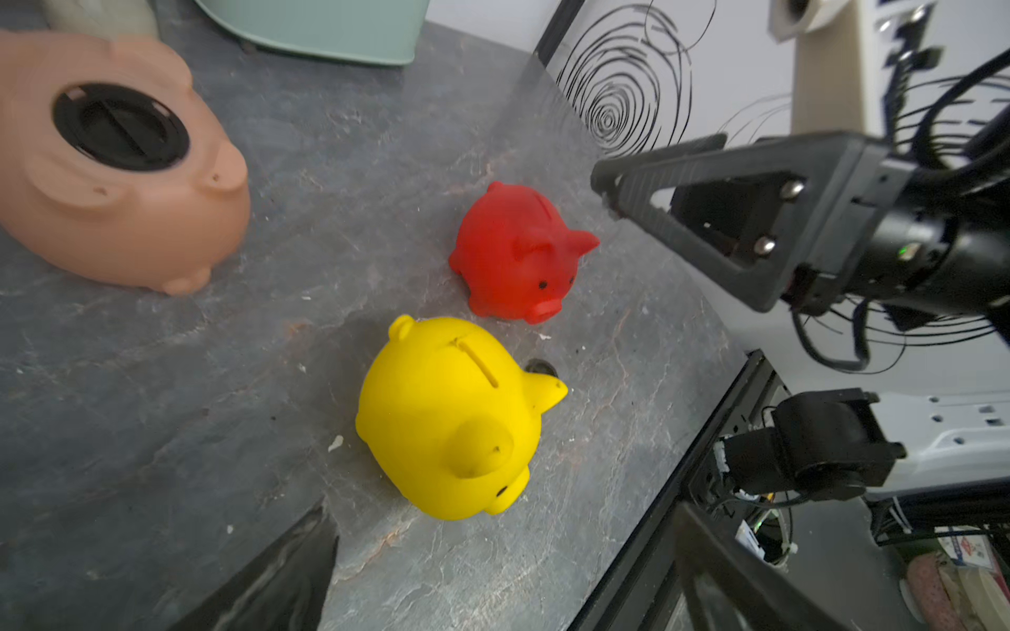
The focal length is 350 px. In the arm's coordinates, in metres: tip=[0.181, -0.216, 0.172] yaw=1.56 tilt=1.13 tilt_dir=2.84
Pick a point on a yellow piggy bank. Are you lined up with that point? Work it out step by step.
Yellow piggy bank: at (450, 408)
Going straight down, the gripper lands at: (357, 546)
Error right in the image ~ 0.014 m
Error up in the image ~ 0.053 m
Image right, in the arm's axes = (cos(yaw), sin(yaw)) = (cos(1.56), sin(1.56)) = (0.011, 1.000)
Image up, in the arm's axes = (-sin(yaw), cos(yaw)) = (-1.000, 0.011)
Move = error right * image right + error up * image up = 0.014 * (0.011, 1.000) + 0.053 * (-1.000, 0.011) = (-0.053, 0.015) m
New position = tip + move = (0.181, -0.216) + (-0.053, 0.015) = (0.128, -0.201) m
Distance to move = sqrt((-0.053)**2 + 0.015**2) = 0.055 m
Lined up (within 0.02 m)? 0.055 >= 0.02, so no
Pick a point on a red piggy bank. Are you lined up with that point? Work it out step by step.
Red piggy bank: at (517, 253)
Going straight down, the gripper lands at: (357, 546)
Error right in the image ~ 0.063 m
Error up in the image ~ 0.183 m
Image right, in the arm's axes = (cos(yaw), sin(yaw)) = (cos(1.56), sin(1.56)) = (0.011, 1.000)
Image up, in the arm's axes = (-sin(yaw), cos(yaw)) = (-1.000, 0.011)
Move = error right * image right + error up * image up = 0.063 * (0.011, 1.000) + 0.183 * (-1.000, 0.011) = (-0.182, 0.065) m
New position = tip + move = (0.181, -0.216) + (-0.182, 0.065) = (-0.001, -0.151) m
Distance to move = sqrt((-0.182)**2 + 0.065**2) = 0.193 m
Lined up (within 0.02 m)? 0.193 >= 0.02, so no
